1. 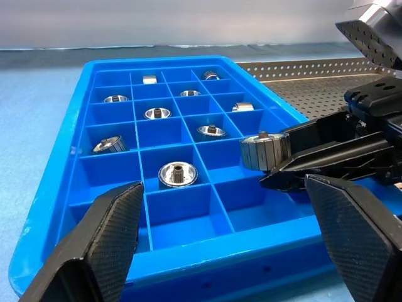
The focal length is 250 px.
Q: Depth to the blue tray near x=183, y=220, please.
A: The depth is 20.5 cm.
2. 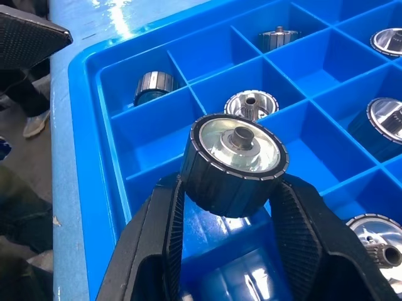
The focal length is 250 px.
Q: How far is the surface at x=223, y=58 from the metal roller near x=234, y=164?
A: About 15.7 cm apart.
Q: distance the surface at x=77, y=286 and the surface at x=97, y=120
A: Just about 9.4 cm.
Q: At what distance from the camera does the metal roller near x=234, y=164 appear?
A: Its depth is about 7.9 cm.
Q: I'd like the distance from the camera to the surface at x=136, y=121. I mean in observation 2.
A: That's 16.0 cm.
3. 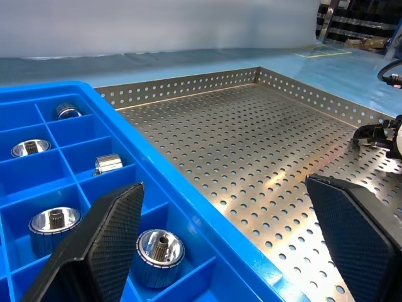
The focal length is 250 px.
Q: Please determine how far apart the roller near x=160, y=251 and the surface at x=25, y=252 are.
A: approx 10.3 cm
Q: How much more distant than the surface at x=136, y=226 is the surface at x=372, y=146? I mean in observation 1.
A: 5.3 cm more distance.
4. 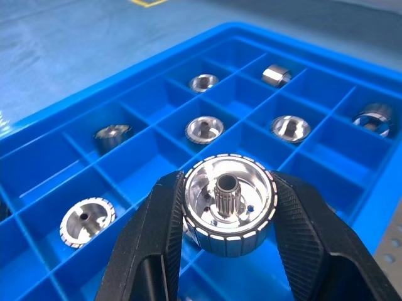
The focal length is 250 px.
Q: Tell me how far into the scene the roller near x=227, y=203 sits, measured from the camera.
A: Depth: 8.4 cm.
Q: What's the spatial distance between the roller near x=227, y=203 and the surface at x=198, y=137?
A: They're about 13.9 cm apart.
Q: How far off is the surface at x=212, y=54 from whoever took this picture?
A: The depth is 29.2 cm.
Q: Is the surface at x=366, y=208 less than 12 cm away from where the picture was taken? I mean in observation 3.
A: Yes.
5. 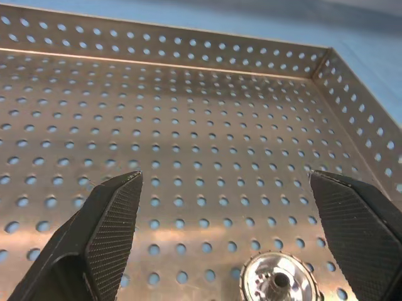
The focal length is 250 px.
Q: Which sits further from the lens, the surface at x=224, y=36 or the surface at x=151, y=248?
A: It's the surface at x=224, y=36.
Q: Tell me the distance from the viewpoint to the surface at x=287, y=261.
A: Its depth is about 14.9 cm.
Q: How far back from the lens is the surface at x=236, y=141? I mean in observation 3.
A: It's roughly 37.1 cm from the lens.
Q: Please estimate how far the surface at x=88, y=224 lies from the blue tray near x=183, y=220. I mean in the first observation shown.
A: Around 14.1 cm, point to point.
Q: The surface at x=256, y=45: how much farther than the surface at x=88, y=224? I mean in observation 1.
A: About 64.8 cm.
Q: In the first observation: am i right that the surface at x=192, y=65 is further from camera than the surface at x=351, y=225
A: Yes.
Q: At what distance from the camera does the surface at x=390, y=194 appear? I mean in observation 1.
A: 14.9 cm.
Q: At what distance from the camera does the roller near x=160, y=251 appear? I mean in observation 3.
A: 16.9 cm, roughly.
